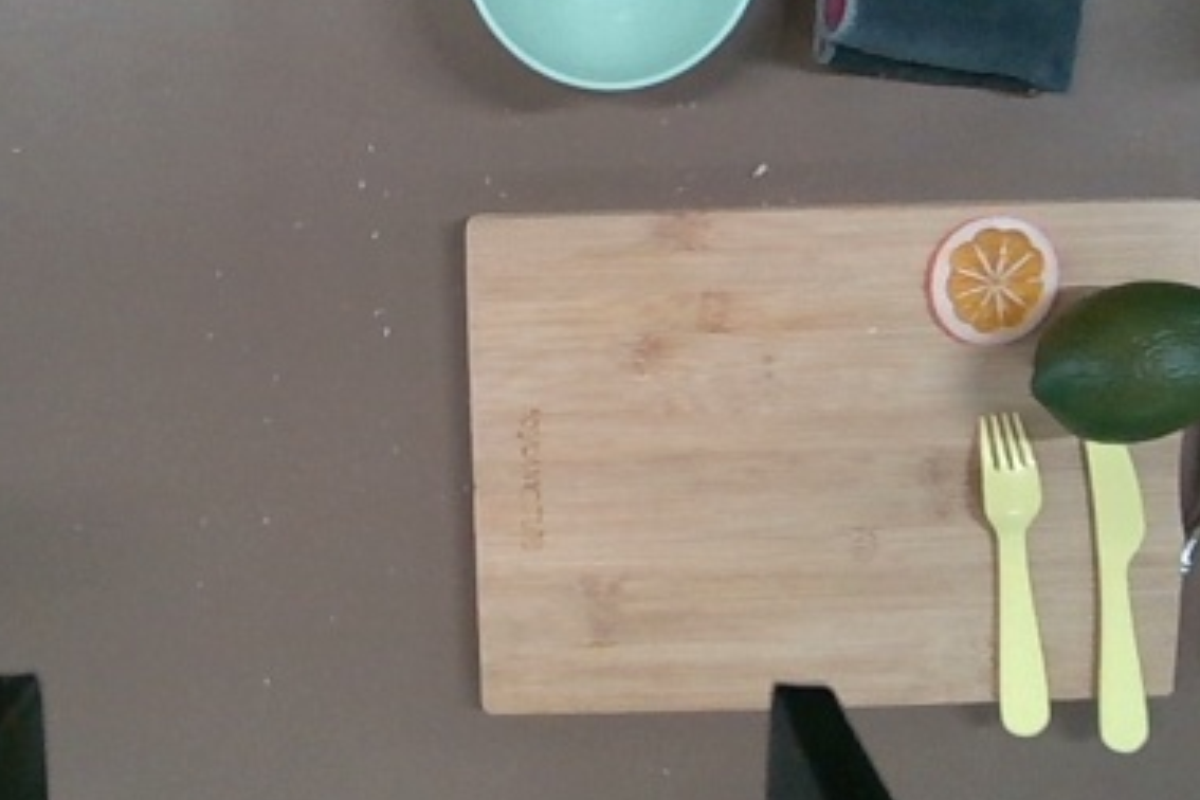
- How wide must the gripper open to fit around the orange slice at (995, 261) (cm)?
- About 5.7 cm
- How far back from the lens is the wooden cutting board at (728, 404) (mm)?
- About 557 mm
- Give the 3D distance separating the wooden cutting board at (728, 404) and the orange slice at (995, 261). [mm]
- About 133 mm
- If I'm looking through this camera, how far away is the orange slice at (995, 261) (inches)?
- About 21.2 in
